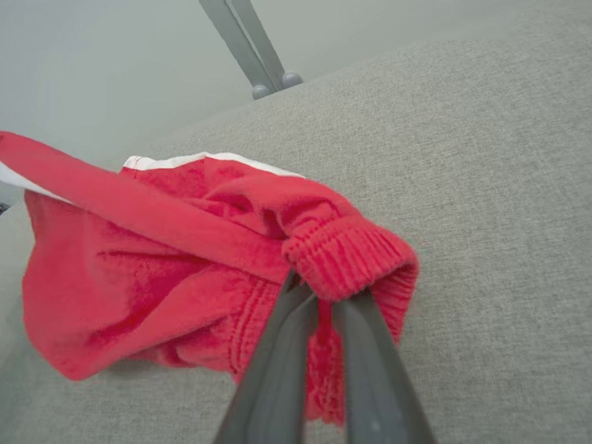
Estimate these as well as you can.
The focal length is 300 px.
1. Which is farther out, the spot at pixel [493, 418] or the garment located at [165, 271]?
The garment located at [165, 271]
2. I'm trying to figure out if the spot at pixel [563, 317] or the spot at pixel [386, 199] is closer to the camera. Which?
The spot at pixel [563, 317]
3. From where this photo was taken, how far away is the spot at pixel [224, 109]? Answer in centimetres.
67.9cm
4. Of the spot at pixel [156, 337] and the spot at pixel [7, 52], which is a longer way from the camera?
The spot at pixel [7, 52]
5. Could you estimate how far the spot at pixel [577, 92] is from the camera? Answer in centimetres.
17.2cm
6. Checking: how far is the spot at pixel [7, 52] from the garment located at [165, 271]? Answer in centimetres.
75.2cm
7. how far is it the spot at pixel [386, 199] to the spot at pixel [156, 337]
Answer in centimetres.
14.4cm
